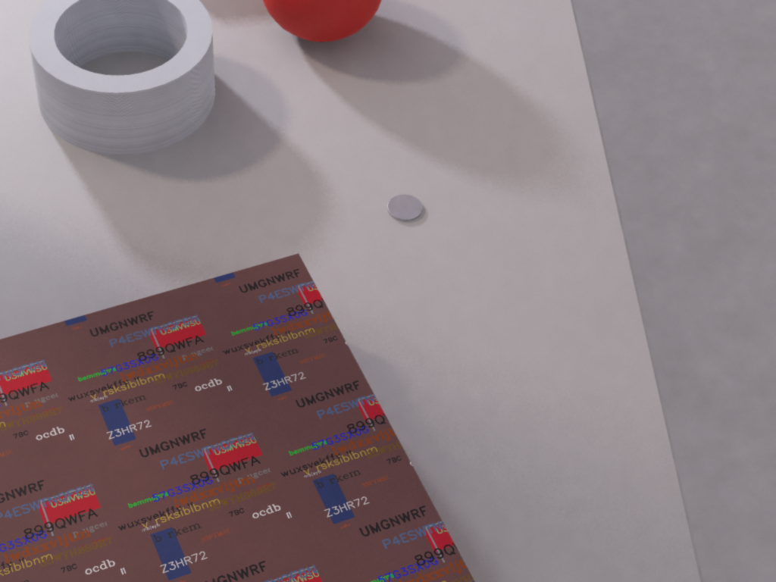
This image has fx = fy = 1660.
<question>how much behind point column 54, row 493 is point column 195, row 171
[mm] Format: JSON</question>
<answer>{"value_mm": 212}</answer>
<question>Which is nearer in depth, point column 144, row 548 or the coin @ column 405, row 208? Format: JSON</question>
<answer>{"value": "point column 144, row 548"}</answer>
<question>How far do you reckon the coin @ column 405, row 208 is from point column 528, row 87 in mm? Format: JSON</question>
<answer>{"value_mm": 131}</answer>
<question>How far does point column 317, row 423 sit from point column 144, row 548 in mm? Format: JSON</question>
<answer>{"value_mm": 101}</answer>
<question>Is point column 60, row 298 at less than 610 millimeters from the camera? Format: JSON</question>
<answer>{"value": false}</answer>
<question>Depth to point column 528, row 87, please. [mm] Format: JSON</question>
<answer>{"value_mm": 1008}</answer>
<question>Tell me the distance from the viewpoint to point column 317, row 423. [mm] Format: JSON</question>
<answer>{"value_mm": 767}</answer>
